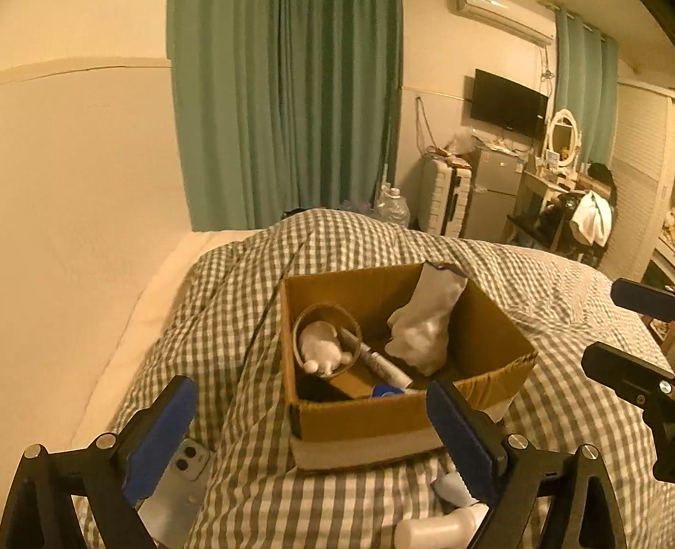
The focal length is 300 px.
Pixel [341, 281] closer than 76 cm to the lens? Reply YES or NO. -> YES
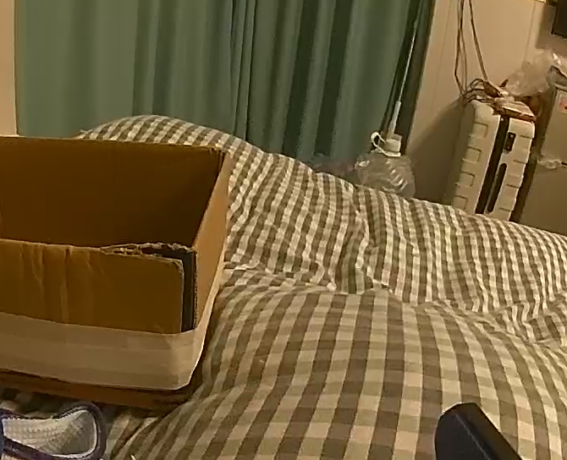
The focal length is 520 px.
Pixel [156, 27] closer than 300 cm to the lens? Reply YES or NO. -> YES
